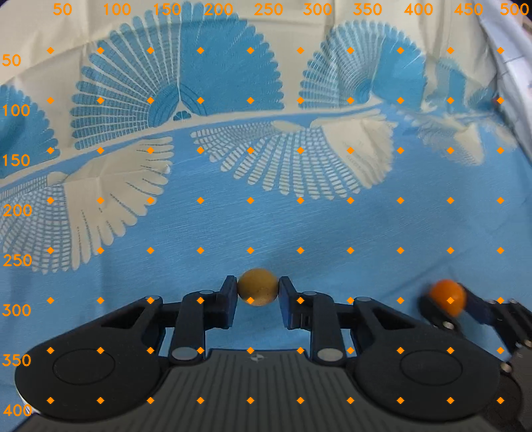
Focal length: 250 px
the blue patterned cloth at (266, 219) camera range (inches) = 8.5
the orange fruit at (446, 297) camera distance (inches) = 6.0
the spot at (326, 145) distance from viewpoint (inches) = 10.4
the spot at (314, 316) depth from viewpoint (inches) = 3.2
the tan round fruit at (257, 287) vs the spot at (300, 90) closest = tan round fruit at (257, 287)
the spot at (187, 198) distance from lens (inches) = 8.9
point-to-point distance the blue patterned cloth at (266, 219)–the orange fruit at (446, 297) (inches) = 6.8
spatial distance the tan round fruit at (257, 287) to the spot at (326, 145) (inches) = 7.7
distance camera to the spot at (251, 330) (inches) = 6.3
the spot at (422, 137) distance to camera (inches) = 11.8
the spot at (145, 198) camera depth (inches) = 8.7
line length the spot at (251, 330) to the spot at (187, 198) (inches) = 5.3
